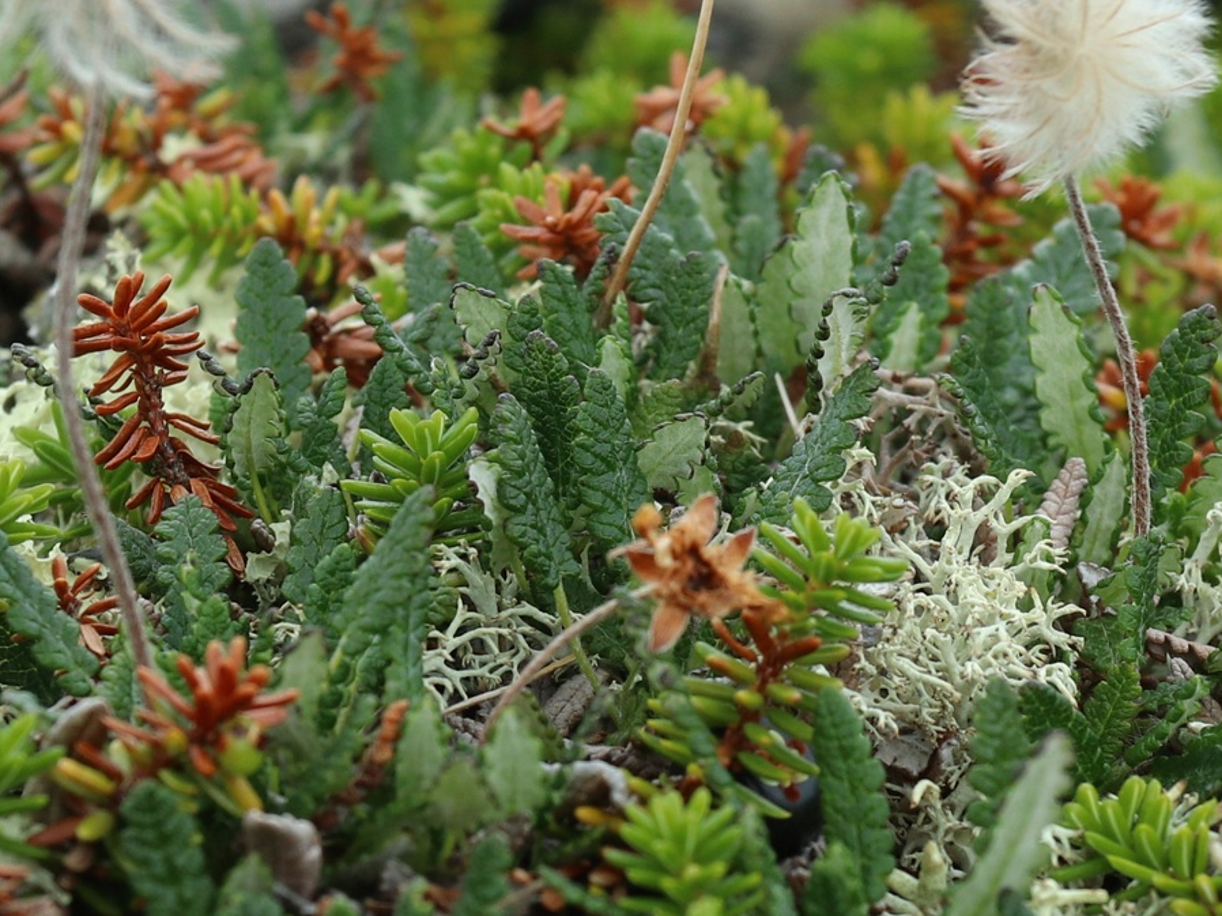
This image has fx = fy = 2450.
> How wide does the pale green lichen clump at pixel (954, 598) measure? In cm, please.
2.8 cm
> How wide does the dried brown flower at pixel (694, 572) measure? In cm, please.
1.6 cm
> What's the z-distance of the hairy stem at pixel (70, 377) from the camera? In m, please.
0.223 m
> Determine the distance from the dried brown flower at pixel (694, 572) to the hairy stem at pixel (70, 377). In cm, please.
6.0 cm
